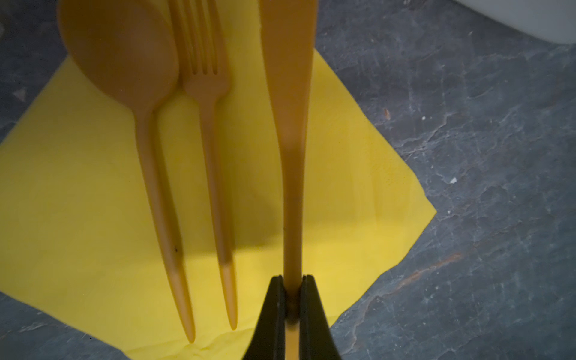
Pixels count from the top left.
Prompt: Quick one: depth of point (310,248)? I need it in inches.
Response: roughly 5.0 in

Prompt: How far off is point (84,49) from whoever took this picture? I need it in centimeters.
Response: roughly 8.1 cm

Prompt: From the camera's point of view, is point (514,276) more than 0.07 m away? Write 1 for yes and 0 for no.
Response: 1

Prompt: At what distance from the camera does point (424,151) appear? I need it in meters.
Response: roughly 0.127 m

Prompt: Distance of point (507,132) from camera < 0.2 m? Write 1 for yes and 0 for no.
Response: 1

